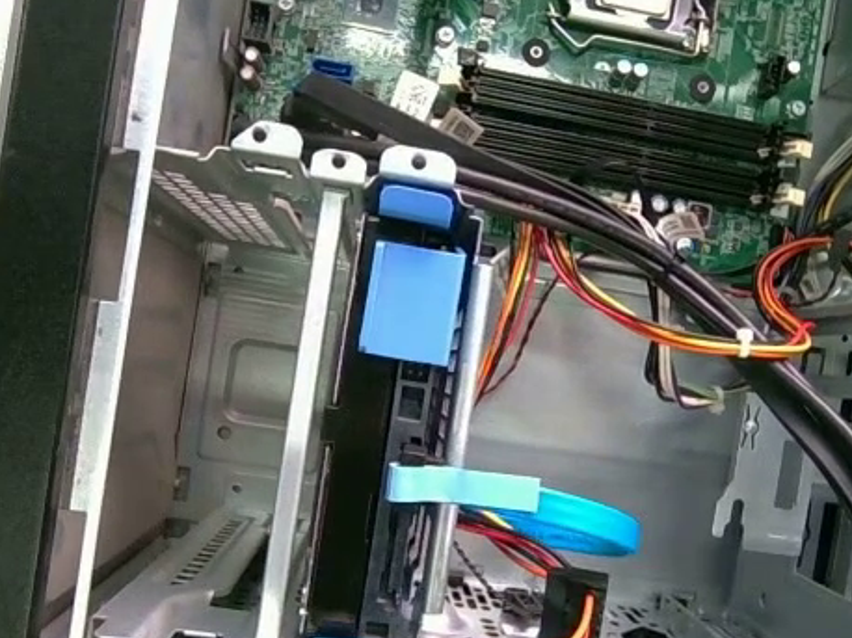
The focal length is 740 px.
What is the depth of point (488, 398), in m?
0.320
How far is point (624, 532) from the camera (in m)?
0.178
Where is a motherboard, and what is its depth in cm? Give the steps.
Position in the image: (605, 58)
Edges: (249, 12), (809, 107)
Apparent size = √((809 − 249)² + (107 − 12)²) = 568 px
Physical size ≈ 24.3 cm
Distance from the camera = focal length × physical size ÷ apparent size = 740 × 24.3 ÷ 568 = 31.7 cm
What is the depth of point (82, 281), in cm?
14.7
